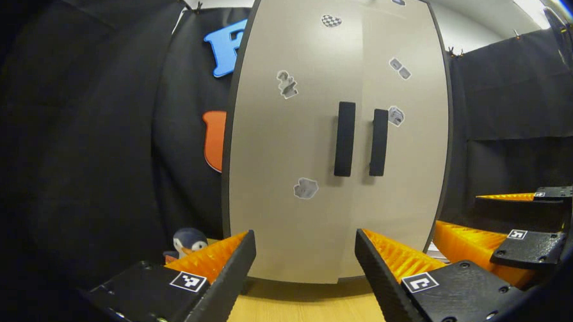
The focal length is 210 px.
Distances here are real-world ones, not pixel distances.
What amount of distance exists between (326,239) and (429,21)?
0.680m

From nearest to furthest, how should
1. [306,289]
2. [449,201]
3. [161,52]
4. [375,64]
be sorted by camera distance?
[375,64] → [306,289] → [161,52] → [449,201]

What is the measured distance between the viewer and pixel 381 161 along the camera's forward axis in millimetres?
329

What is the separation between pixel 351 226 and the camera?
36.5 centimetres

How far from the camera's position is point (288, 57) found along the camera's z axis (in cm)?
33.4

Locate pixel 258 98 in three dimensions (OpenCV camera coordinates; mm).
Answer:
(-53, -124, 347)

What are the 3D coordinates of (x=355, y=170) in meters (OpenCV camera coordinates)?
(0.122, 0.021, 0.351)

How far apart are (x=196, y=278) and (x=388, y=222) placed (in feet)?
1.290

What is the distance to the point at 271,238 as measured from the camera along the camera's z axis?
0.377 metres

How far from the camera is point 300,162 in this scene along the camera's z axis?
1.161ft

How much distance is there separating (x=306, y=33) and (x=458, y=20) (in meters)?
1.754

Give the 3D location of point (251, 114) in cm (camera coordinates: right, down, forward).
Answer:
(-6.4, -9.3, 35.2)

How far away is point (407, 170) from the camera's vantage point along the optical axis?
14.03 inches

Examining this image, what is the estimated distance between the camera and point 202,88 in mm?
799

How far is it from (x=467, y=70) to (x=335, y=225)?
1311mm

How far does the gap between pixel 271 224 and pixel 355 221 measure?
161 mm

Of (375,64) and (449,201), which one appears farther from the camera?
(449,201)

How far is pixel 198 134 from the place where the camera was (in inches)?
32.04

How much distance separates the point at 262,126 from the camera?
0.352 meters

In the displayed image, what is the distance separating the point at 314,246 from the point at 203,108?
29.39 inches

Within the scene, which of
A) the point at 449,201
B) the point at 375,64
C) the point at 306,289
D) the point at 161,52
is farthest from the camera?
the point at 449,201

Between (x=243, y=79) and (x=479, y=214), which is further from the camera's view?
(x=479, y=214)

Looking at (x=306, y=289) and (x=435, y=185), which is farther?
(x=306, y=289)
